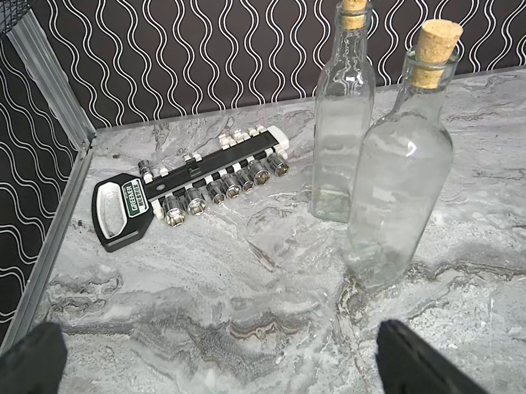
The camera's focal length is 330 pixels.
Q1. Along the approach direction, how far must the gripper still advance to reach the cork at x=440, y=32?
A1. 146 mm

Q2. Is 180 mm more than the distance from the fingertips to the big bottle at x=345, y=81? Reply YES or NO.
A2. NO

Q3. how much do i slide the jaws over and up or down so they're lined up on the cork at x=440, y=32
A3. right: 131 mm and up: 61 mm

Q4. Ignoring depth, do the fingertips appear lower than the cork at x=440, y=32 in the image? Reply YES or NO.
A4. YES

